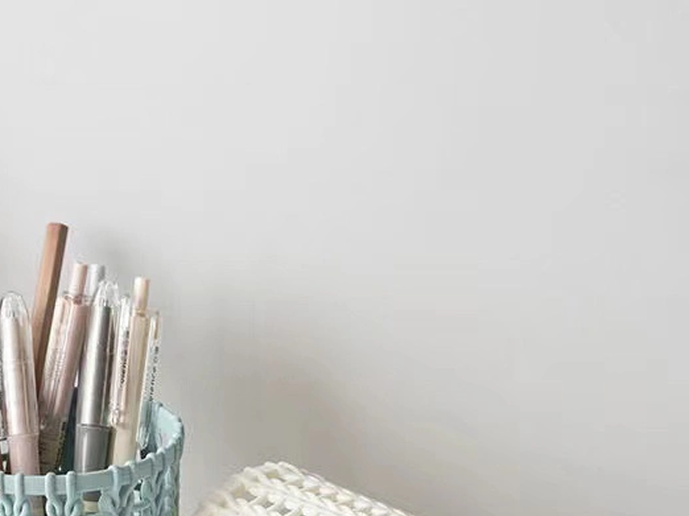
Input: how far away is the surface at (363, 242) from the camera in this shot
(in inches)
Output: 31.4 inches.
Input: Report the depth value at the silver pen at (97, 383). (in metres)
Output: 0.747 metres.
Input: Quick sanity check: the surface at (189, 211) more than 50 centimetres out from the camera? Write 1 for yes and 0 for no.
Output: 1
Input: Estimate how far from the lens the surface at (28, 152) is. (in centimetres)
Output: 79.2 centimetres.
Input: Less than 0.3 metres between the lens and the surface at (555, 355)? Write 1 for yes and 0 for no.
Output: 0
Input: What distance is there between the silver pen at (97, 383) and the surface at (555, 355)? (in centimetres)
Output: 16.7 centimetres.
